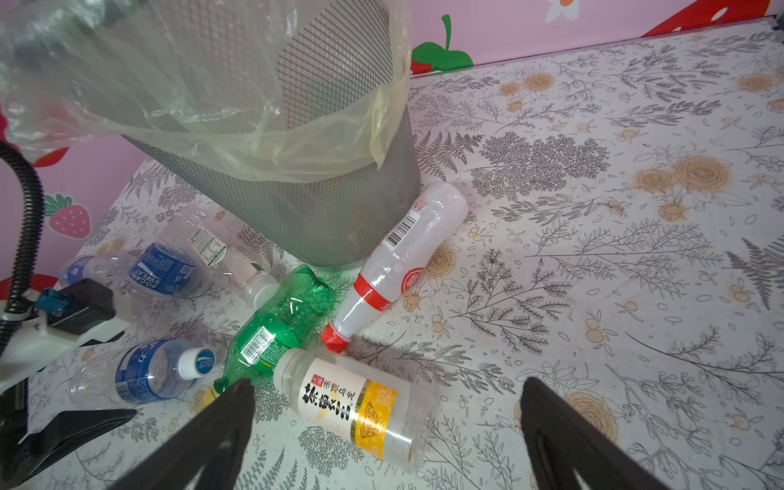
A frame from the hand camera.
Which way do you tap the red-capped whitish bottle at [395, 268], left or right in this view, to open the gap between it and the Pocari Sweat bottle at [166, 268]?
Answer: right
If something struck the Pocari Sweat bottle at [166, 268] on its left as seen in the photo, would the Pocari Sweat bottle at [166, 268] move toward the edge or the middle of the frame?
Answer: the middle
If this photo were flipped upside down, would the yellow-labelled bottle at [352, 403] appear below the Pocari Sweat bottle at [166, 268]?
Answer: no
